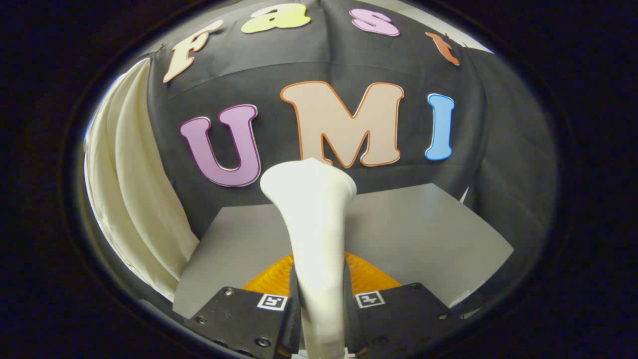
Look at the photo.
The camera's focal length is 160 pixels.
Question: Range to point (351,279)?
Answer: 89 mm

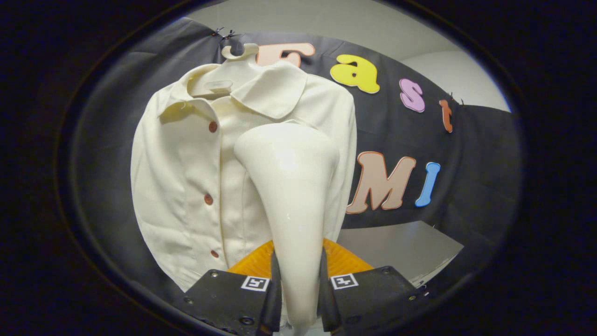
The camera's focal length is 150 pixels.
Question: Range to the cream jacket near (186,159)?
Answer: 150 mm

